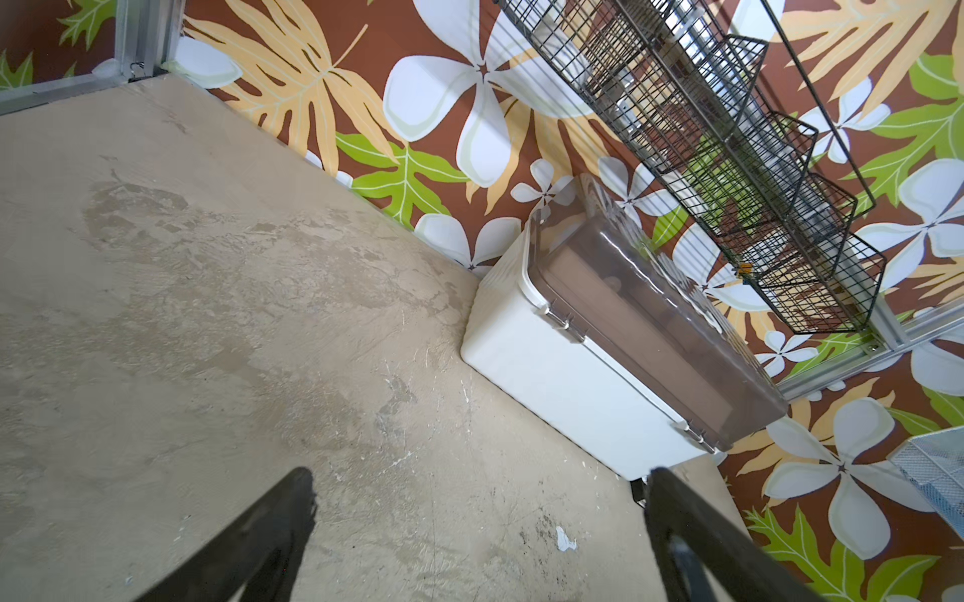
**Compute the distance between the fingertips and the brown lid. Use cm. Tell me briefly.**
Around 27.1 cm, I'd say.

